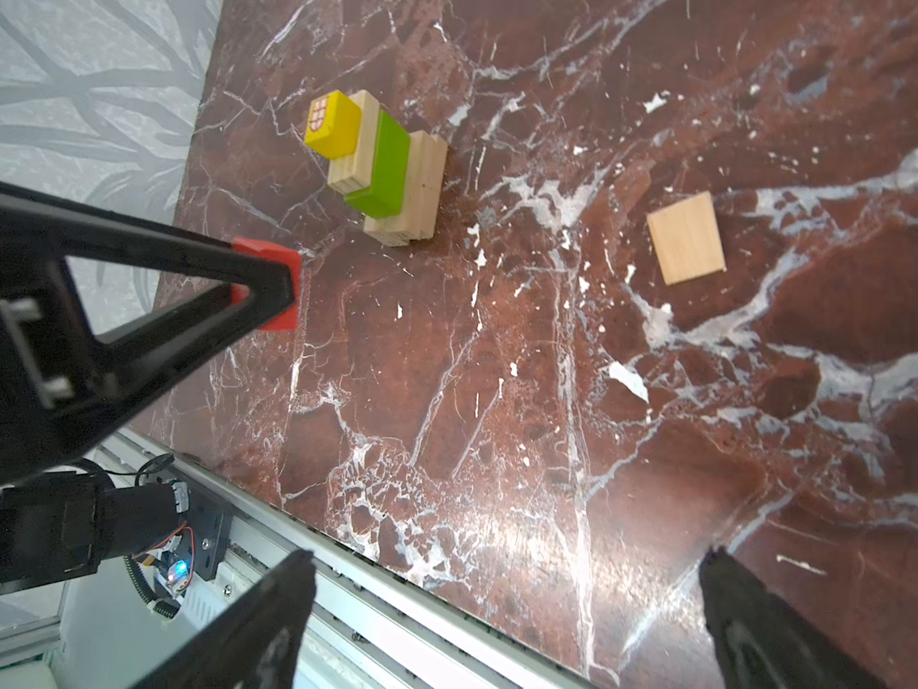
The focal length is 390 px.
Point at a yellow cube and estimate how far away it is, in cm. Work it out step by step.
Location: (335, 113)
Endpoints: (308, 120), (358, 129)
Size in pixels = √((358 - 308)² + (129 - 120)²) = 51 px
True size ≈ 3.2 cm
Distance from the camera = focal length · true size / size in pixels = 390 · 3.2 / 51 = 24.5 cm
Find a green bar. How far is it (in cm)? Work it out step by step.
Location: (377, 202)
Endpoints: (367, 215), (404, 130)
Size in pixels = √((404 - 367)² + (215 - 130)²) = 93 px
True size ≈ 6.6 cm
Distance from the camera = focal length · true size / size in pixels = 390 · 6.6 / 93 = 27.7 cm
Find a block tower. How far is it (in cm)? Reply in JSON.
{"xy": [385, 163], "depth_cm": 28.1}
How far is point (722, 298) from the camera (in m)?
0.20
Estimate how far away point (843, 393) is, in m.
0.17
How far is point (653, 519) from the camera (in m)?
0.20
